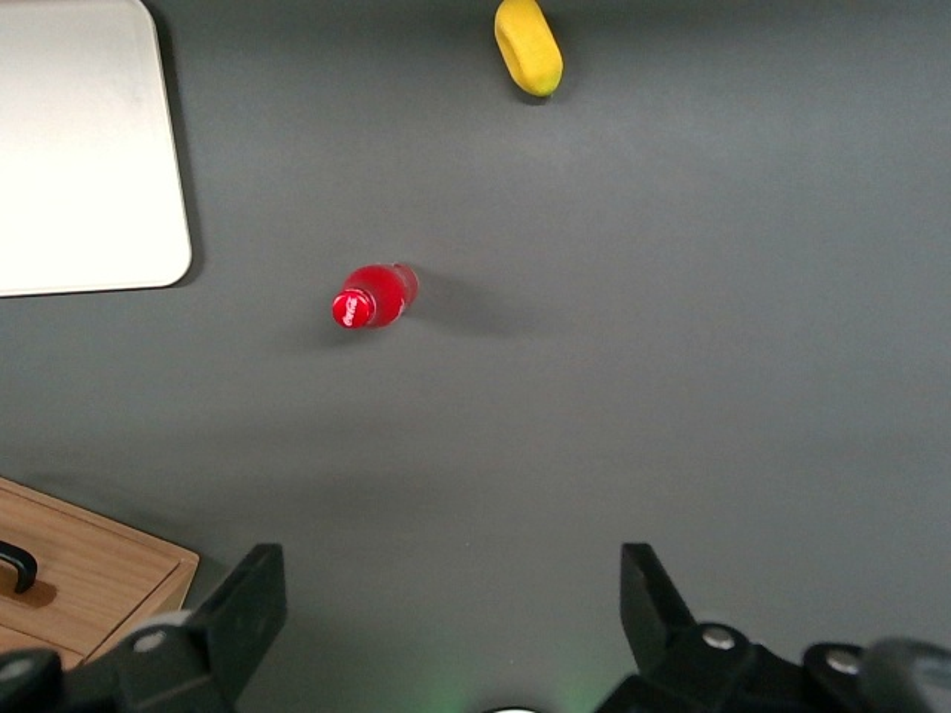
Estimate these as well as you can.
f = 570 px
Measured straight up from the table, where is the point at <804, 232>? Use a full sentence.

Measured up from the table, the point at <804, 232> is at 0 mm.

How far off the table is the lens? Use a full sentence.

The camera is 591 mm above the table.

